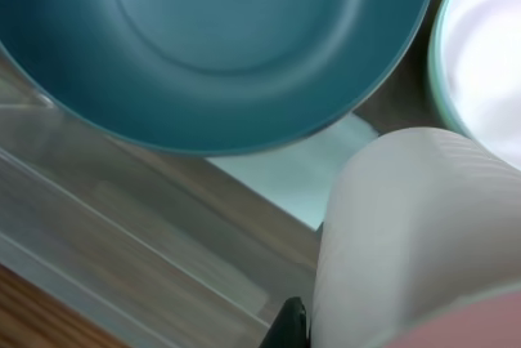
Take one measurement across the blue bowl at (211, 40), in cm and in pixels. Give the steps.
True size ≈ 16.8 cm
Opposite edges: (0, 44), (408, 44)
Size in pixels = 408 − 0 = 408 px
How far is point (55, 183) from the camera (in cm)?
24.2
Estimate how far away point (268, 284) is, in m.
0.25
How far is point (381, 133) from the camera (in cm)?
25.4
